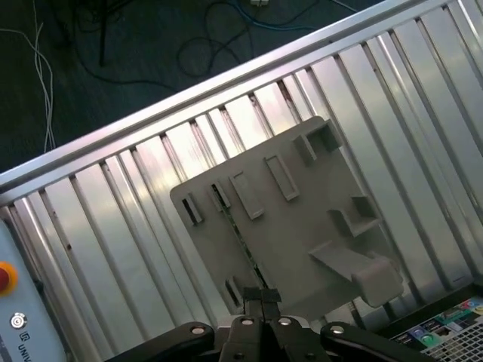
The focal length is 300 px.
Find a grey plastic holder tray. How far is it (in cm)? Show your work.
Position in the image: (299, 209)
Edge pixels: (246, 151), (328, 310)
Apparent span = sqrt((328 - 246)**2 + (310 - 151)**2) = 179 px
Real span ~ 21.3 cm
Depth = focal length * real span / apparent span = 300 * 21.3 / 179 = 35.7 cm
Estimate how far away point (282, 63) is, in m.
0.375
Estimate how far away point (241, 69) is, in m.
0.368
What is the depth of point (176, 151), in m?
0.364
